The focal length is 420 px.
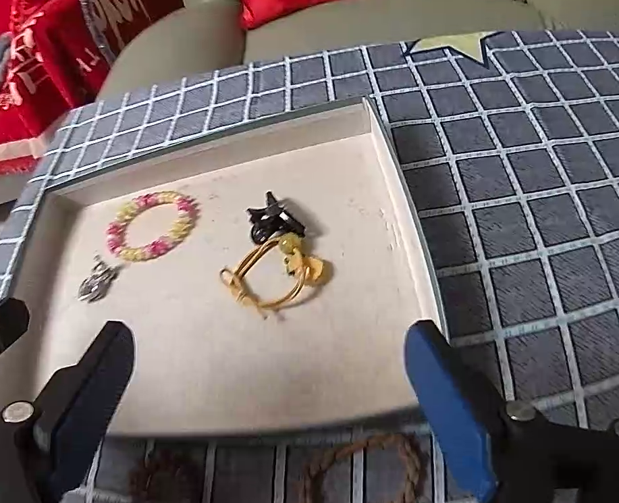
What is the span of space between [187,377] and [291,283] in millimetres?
83

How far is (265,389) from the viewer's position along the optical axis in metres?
0.21

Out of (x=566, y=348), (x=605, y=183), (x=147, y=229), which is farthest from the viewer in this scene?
(x=147, y=229)

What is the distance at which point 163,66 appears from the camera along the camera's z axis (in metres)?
0.57

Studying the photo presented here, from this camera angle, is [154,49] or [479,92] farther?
[154,49]

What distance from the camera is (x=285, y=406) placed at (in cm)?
20.8

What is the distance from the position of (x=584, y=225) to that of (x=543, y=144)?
0.07 meters

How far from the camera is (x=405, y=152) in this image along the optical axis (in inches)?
11.36

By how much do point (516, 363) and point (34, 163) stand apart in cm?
111.9

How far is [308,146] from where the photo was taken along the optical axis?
1.014 ft

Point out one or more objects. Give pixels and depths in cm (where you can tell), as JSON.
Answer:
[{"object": "black clip", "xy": [273, 219], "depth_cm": 25.7}, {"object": "dark brown bead bracelet", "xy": [165, 497]}, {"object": "gray cloth", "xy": [583, 231], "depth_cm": 22.1}, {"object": "yellow cord bracelet", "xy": [276, 278]}, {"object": "worktop", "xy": [617, 231], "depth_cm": 21.3}, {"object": "brown braided ring", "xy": [364, 481]}]

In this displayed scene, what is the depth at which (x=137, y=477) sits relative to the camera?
20.0 centimetres

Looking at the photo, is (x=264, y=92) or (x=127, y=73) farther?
(x=127, y=73)

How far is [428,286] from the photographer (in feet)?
0.68

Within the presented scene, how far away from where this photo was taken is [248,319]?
0.24 metres

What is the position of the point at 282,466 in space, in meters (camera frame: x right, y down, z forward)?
(-0.011, 0.110, 0.192)

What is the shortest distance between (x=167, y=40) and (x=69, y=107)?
332 millimetres

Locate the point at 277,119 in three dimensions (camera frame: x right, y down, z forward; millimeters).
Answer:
(-22, -95, 290)
